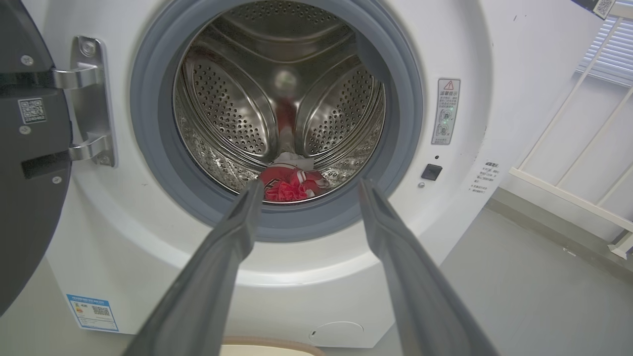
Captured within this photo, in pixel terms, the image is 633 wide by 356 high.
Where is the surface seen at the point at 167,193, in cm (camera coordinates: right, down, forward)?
(-19.3, 2.8, 32.1)

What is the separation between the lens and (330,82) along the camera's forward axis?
64.6 cm

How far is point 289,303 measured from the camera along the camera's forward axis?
0.43m

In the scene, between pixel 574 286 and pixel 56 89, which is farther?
pixel 574 286

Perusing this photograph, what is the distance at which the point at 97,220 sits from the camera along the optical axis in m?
0.31

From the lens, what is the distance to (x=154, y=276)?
0.37 m

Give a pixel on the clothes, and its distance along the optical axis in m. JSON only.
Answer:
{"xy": [292, 183], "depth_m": 0.502}

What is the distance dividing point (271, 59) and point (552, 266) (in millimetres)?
1434

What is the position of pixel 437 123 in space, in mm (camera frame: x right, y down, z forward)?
(152, -60, 300)

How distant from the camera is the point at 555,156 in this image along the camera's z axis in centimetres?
141.4

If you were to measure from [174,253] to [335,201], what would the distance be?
257mm

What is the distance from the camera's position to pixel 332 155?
28.98 inches

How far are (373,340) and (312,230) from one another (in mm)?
356

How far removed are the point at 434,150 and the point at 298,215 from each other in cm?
22.5

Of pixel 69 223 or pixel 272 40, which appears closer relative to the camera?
pixel 69 223

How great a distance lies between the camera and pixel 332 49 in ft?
1.95

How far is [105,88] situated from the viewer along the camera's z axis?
9.78 inches

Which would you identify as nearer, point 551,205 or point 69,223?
point 69,223

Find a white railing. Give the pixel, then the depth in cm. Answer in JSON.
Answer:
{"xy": [572, 200], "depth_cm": 141.7}
